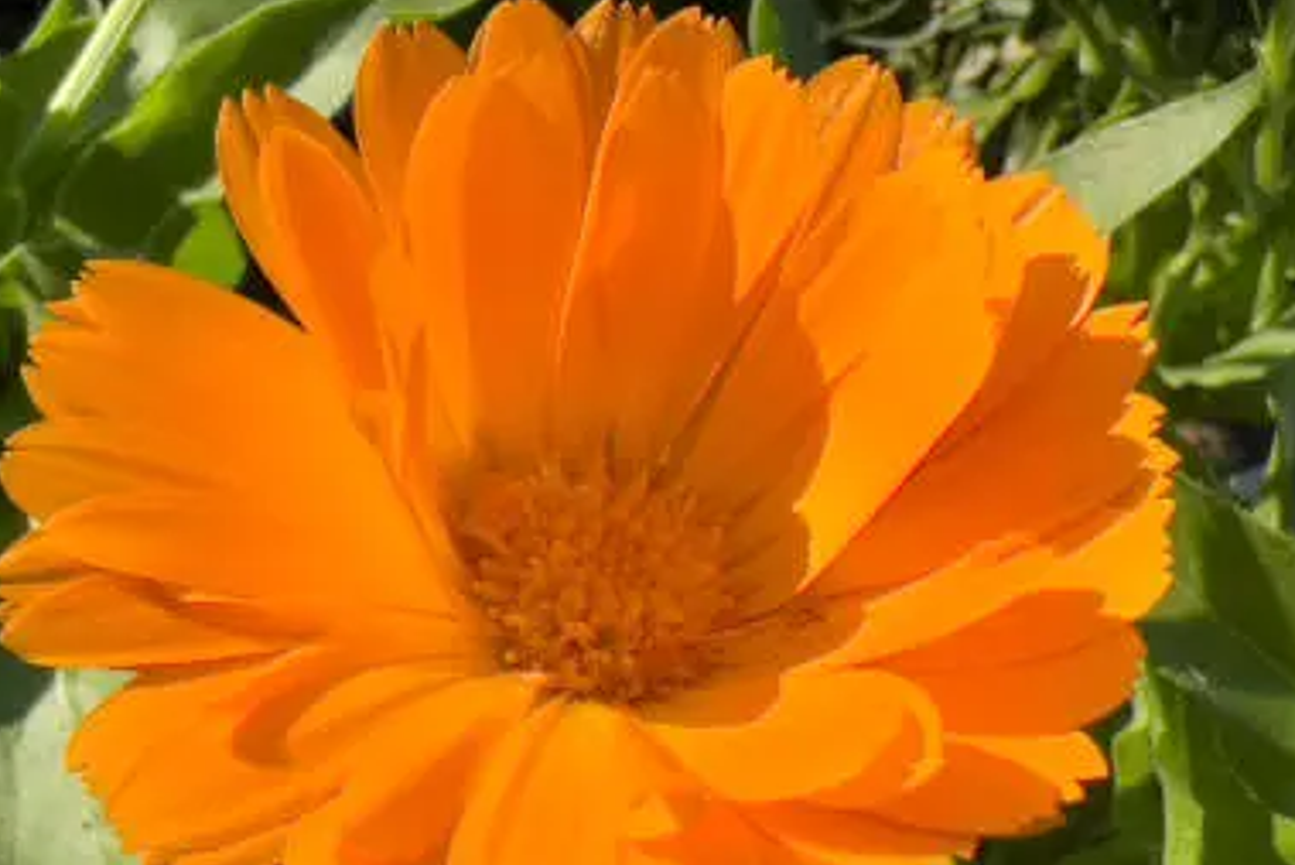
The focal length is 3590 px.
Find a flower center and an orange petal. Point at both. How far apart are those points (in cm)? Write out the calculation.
Flower center: at (592, 576), depth ≈ 20.5 cm
Orange petal: at (647, 271), depth ≈ 19.2 cm
Offset across the image ≈ 1.7 cm
Depth offset = 20.5 - 19.2 = 1.3 cm
Distance = sqrt(offset across the image^2 + depth offset^2) = sqrt(1.7^2 + 1.3^2) = 2.1 cm
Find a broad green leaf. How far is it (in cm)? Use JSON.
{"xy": [11, 753], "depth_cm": 21.4}
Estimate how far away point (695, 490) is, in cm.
20.9
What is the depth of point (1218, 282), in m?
0.25
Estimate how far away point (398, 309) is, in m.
0.18
